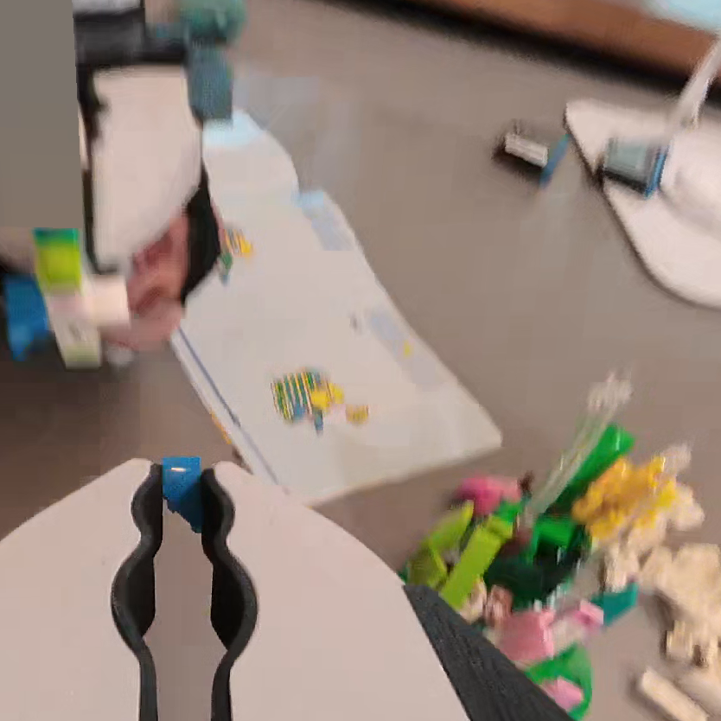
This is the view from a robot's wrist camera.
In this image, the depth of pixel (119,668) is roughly 7 centimeters.
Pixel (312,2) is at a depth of 66 centimeters.
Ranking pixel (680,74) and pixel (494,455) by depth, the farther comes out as pixel (680,74).
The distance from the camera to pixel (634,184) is 56 centimeters.
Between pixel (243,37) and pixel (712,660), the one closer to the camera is pixel (712,660).
